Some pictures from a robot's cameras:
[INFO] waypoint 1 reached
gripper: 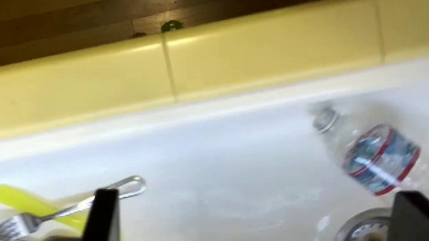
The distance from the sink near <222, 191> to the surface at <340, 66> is 25 centimeters.
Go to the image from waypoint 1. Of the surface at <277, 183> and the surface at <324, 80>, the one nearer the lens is the surface at <324, 80>.
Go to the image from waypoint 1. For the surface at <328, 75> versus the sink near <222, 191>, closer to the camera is the surface at <328, 75>.
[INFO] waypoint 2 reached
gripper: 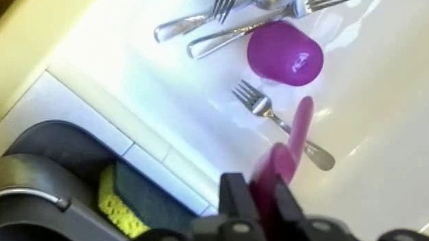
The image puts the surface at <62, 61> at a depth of 44 centimeters.
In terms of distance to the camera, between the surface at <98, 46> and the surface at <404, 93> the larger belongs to the surface at <404, 93>.
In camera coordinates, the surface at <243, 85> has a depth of 68 centimeters.
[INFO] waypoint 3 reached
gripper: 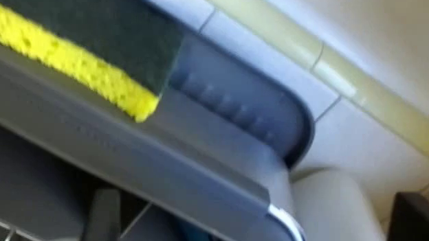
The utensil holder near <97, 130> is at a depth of 21 centimeters.
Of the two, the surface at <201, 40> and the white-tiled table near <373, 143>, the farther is the white-tiled table near <373, 143>.
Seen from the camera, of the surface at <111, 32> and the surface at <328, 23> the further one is the surface at <328, 23>.
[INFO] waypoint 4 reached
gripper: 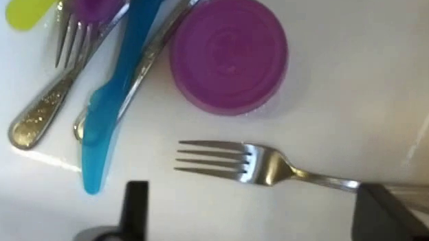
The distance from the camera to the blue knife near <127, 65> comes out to 34 centimeters.
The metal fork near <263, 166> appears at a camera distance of 34 centimeters.
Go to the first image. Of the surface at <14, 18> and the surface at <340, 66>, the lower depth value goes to the surface at <340, 66>.
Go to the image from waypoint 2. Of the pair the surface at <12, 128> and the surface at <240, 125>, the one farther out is the surface at <240, 125>.
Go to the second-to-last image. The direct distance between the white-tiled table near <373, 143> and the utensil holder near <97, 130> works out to 24 centimeters.
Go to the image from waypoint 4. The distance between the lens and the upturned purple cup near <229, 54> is 26 centimeters.
